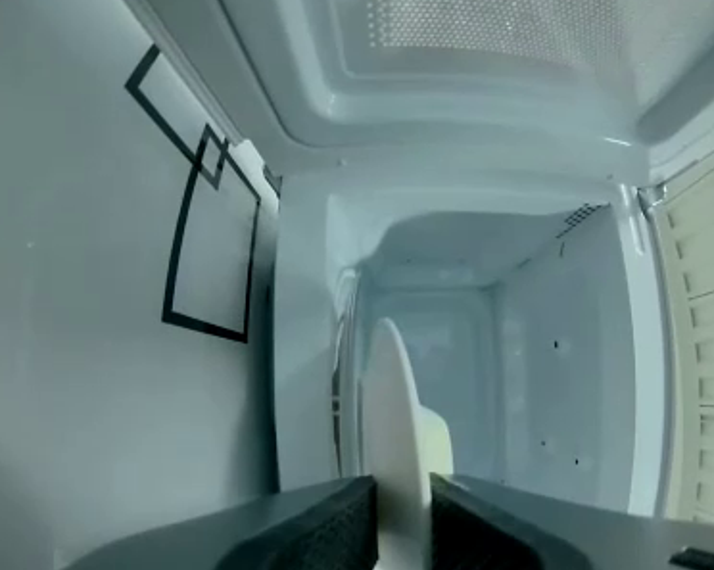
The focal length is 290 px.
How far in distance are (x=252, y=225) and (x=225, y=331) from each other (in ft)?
0.225

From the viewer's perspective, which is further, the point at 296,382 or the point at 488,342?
the point at 488,342

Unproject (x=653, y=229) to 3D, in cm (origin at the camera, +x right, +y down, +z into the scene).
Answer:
(18.6, -4.5, 13.2)

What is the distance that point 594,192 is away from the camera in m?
0.142

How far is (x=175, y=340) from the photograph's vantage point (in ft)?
0.351

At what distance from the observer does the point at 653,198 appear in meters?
0.130

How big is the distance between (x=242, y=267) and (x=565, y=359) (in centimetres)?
25.6

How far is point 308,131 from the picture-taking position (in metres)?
0.127

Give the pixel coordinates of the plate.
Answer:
(388, 411)

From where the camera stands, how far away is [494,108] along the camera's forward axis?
0.112 metres

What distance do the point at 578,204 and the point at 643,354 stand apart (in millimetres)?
101

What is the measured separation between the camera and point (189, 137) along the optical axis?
11.9cm

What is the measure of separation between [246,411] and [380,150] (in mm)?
153

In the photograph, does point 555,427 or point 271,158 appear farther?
point 555,427

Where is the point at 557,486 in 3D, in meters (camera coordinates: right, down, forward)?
(0.182, 0.181, 0.186)

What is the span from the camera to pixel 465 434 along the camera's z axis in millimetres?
334

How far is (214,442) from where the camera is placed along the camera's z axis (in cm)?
11.6

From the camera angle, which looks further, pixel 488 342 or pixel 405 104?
pixel 488 342
